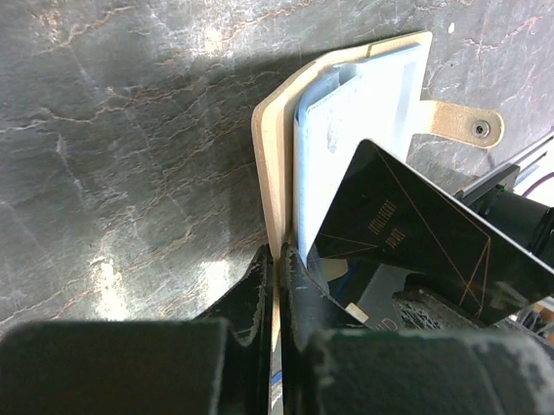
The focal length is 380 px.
Of pixel (189, 145) and the table at (110, 115), the one nearer the lens is the table at (110, 115).
Pixel (419, 320) is at a depth of 4.4 inches.
The estimated depth of pixel (243, 256) from the camera is 7.1 inches.
In this image, the depth of pixel (534, 145) is roughly 21.9 inches.
Out of pixel (412, 129) and pixel (209, 37), the one further from the camera is pixel (412, 129).
The table at (110, 115) and pixel (534, 145) sit about 24.5 inches from each other.
Measured point to point, pixel (412, 129) and pixel (243, 256) are 5.3 inches apart.
